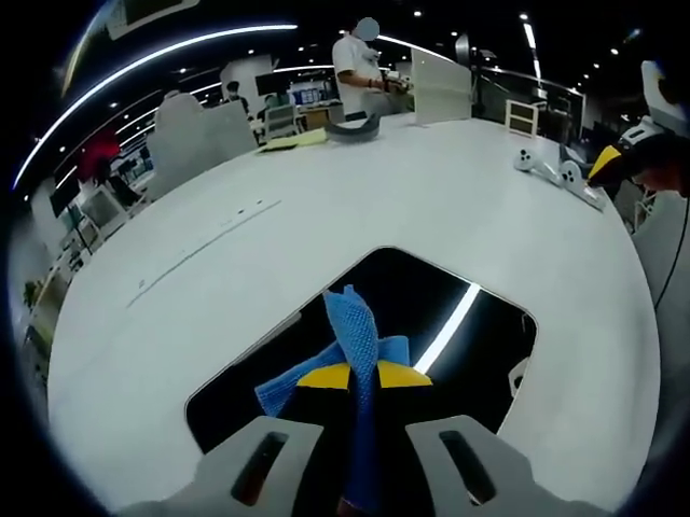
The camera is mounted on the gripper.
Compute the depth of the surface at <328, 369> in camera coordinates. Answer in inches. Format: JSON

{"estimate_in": 3.7}

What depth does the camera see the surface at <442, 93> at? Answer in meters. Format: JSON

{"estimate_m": 0.821}

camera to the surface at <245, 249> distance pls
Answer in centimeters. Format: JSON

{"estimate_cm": 24.3}

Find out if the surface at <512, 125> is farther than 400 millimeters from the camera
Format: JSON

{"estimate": true}

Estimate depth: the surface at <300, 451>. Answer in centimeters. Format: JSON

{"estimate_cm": 4.4}

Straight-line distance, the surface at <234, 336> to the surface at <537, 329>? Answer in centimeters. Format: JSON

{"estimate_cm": 23.5}

